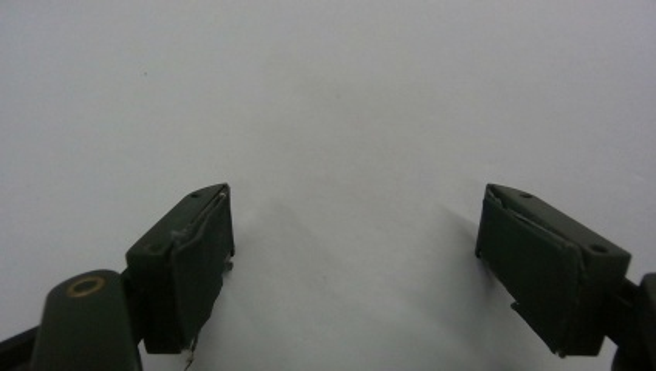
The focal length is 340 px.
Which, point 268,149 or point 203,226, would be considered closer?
point 203,226

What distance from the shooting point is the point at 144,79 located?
0.461 ft

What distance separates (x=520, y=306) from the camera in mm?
74

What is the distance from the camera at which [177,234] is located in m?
0.062

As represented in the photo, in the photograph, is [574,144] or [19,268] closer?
[19,268]

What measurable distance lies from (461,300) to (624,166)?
0.083m

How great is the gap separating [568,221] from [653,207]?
7.3cm

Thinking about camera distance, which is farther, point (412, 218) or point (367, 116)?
point (367, 116)

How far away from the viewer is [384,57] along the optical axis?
0.481 feet

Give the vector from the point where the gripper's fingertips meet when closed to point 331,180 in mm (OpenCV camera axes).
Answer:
(-7, -8, 5)

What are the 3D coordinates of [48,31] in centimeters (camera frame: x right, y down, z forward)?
(-13.2, -7.3, 15.9)

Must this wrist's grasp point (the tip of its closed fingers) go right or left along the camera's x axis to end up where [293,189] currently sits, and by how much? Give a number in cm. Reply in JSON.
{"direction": "left", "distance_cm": 2.1}

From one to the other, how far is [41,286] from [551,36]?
0.224 metres

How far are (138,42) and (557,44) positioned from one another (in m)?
0.193

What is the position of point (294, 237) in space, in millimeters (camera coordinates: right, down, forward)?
(-10, 17, 107)

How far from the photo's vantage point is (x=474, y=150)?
4.89 inches

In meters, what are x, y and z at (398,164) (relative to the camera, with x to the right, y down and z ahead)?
(0.025, -0.007, 0.120)

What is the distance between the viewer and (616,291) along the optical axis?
5.9 centimetres

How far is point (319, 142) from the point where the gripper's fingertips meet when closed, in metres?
0.028

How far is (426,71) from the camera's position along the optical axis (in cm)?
14.2

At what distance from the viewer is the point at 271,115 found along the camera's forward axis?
13.1 cm

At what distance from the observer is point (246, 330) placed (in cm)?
9.4

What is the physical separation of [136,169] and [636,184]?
0.580 ft

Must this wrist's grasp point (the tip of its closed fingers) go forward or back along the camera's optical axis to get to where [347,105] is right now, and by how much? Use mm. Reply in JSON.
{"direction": "forward", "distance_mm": 21}

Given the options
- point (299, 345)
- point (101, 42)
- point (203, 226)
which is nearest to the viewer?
point (203, 226)

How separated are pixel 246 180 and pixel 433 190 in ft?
0.212

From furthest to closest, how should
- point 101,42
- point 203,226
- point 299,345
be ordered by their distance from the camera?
point 101,42, point 299,345, point 203,226
